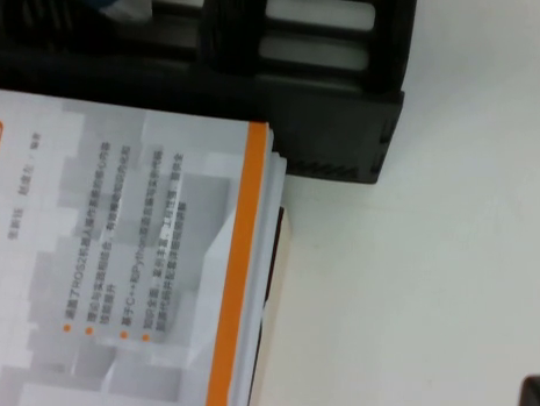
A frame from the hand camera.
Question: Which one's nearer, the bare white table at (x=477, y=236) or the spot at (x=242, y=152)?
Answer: the spot at (x=242, y=152)

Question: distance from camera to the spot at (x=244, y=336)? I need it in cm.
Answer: approximately 28.4 centimeters

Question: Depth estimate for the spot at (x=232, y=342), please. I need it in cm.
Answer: approximately 26.6 centimeters

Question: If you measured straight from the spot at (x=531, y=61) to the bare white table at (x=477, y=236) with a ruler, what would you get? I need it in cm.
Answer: approximately 10.7 centimeters

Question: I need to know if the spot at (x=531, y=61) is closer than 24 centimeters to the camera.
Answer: no

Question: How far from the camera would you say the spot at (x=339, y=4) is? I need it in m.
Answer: approximately 0.401 meters

